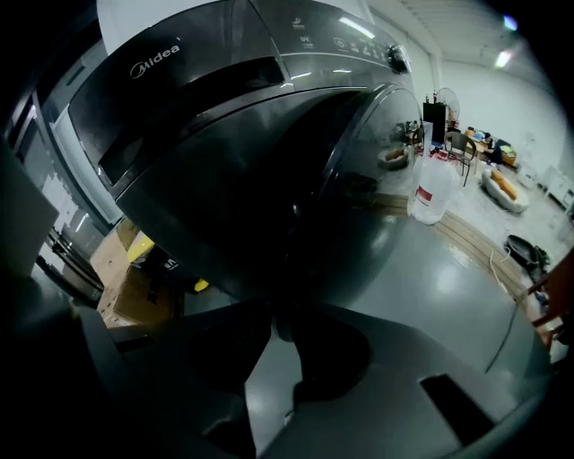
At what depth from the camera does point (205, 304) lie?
2.523ft

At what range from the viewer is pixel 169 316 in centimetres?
61.7

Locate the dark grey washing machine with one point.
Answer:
(179,99)

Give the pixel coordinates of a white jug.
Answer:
(432, 199)

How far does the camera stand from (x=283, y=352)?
0.486m

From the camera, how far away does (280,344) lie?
516 millimetres
